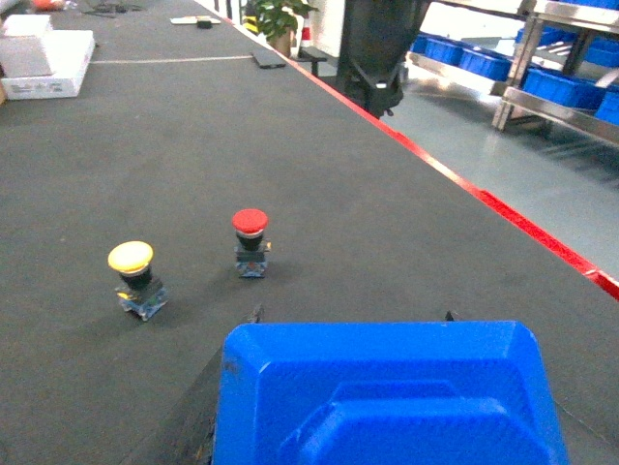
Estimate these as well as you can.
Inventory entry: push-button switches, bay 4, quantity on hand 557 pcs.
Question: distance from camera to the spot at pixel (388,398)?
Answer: 6 cm, roughly.

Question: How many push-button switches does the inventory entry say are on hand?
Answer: The entry says 557 pcs are on hand.

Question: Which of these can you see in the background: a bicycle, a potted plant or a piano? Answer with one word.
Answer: Plant

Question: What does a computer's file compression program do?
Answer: It shrinks files so that they take up less storage space.

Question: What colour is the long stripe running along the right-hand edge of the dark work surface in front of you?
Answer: The stripe is red.

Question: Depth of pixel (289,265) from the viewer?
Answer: It's roughly 49 cm from the lens.

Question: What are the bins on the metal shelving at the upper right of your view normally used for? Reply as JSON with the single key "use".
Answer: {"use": "storing and sorting items"}

